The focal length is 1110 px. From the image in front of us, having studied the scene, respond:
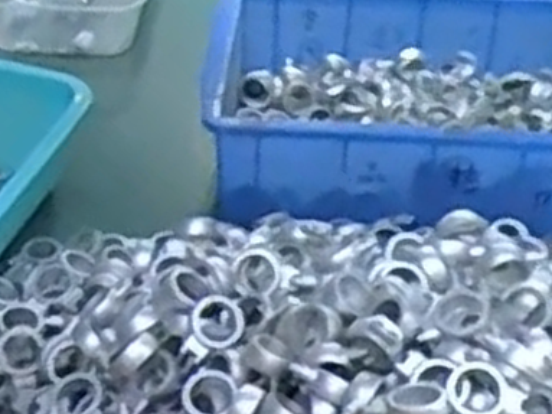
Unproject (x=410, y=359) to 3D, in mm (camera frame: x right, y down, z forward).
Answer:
(61, 69, 505)

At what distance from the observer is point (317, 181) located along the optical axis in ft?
2.54

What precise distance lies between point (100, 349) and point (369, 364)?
0.495 ft

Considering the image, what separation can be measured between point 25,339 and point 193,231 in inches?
4.83

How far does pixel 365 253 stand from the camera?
59.0cm

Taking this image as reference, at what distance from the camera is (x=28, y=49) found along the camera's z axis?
103.2cm

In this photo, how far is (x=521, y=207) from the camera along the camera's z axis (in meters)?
0.74

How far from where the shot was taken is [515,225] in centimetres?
73.4

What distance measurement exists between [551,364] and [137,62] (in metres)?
0.60

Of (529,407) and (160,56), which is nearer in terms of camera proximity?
(529,407)

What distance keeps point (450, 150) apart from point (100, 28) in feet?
1.40

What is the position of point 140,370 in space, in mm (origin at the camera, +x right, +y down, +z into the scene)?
(-68, 81, 550)

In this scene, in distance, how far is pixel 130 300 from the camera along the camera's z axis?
61.8cm

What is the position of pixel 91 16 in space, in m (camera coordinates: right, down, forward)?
(-0.169, -0.174, 1.015)

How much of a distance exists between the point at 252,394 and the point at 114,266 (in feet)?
0.55

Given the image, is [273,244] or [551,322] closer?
[551,322]

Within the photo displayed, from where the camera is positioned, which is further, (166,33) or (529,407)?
(166,33)

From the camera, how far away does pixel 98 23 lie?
40.03 inches

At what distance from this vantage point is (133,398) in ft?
1.79

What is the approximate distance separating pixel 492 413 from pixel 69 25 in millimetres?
673

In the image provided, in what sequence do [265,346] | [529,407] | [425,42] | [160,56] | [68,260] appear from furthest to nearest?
[160,56], [425,42], [68,260], [265,346], [529,407]

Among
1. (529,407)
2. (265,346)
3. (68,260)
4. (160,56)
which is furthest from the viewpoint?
(160,56)

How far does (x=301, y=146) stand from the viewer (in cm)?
75.3
